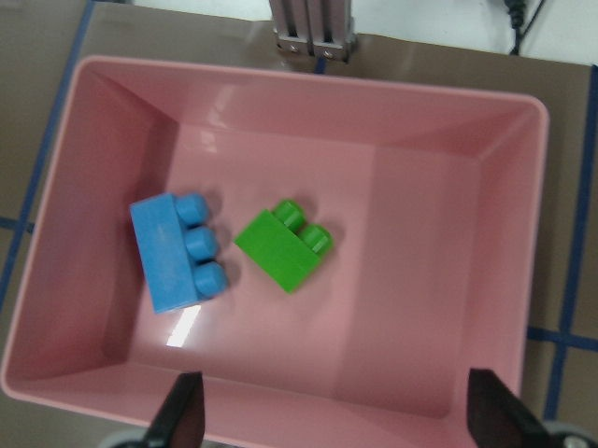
| the green block seen at x=287, y=252 width across | 6.3 cm. |
| the blue block seen at x=177, y=247 width (real) | 6.2 cm. |
| the blue block seen at x=177, y=247 span | 9.5 cm. |
| 3D distance between the blue block seen at x=177, y=247 and the green block seen at x=287, y=252 | 9.1 cm. |
| camera range to the blue block seen at x=177, y=247 | 35.7 cm. |
| the green block seen at x=287, y=252 depth estimate | 34.7 cm. |
